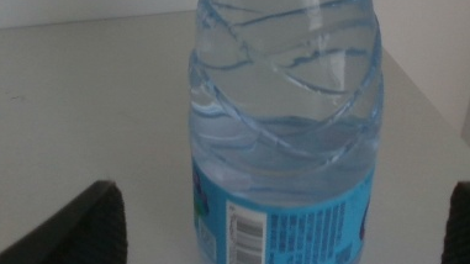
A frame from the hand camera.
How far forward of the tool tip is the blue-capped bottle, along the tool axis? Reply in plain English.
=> 0.049 metres or so.
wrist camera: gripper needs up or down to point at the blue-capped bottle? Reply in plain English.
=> It's down.
